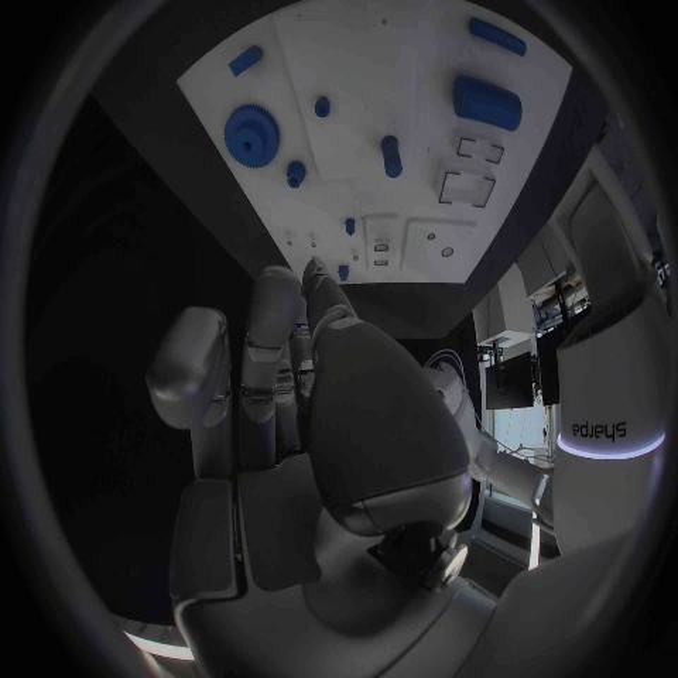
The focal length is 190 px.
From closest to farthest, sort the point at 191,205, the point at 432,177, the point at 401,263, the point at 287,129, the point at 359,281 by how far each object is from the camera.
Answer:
1. the point at 287,129
2. the point at 432,177
3. the point at 191,205
4. the point at 401,263
5. the point at 359,281

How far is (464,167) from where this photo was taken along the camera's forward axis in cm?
15.1

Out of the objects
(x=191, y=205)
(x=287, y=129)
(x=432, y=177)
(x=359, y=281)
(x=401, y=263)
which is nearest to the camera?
(x=287, y=129)

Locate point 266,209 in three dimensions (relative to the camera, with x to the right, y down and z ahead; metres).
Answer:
(-0.101, -0.153, 0.246)

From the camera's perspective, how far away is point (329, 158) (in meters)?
0.172

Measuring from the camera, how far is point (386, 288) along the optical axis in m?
0.435

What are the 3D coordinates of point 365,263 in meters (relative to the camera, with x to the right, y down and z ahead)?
(0.059, -0.116, 0.352)

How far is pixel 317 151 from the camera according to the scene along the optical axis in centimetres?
16.5

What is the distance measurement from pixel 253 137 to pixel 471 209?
28.6cm

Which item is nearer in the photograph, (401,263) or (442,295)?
(401,263)

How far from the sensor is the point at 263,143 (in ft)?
0.485

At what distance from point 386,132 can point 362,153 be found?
0.104 ft

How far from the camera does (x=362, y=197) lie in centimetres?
22.7

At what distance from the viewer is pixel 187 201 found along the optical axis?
21.7 cm

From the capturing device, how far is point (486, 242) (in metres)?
0.248

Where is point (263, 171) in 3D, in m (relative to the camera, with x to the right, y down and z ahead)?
(-0.089, -0.168, 0.193)

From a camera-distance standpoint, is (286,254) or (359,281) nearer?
(286,254)

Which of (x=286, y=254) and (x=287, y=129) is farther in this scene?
(x=286, y=254)

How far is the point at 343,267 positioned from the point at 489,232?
269mm

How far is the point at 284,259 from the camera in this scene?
0.358 metres

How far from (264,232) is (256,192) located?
0.254 ft

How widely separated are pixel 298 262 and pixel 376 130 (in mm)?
247

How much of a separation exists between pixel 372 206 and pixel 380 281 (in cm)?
17.5
